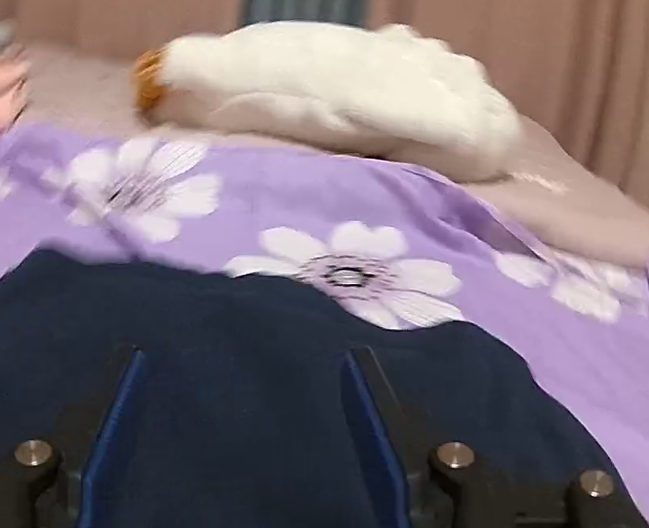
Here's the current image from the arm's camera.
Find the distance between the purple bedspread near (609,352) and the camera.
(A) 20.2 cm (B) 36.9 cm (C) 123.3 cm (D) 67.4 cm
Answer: B
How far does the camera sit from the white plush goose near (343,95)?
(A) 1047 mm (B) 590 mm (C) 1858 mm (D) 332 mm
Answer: B
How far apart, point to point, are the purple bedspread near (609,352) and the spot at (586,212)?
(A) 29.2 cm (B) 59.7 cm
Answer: A
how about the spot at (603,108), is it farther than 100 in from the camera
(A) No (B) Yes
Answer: A
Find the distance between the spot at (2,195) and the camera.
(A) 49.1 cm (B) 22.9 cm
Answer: A
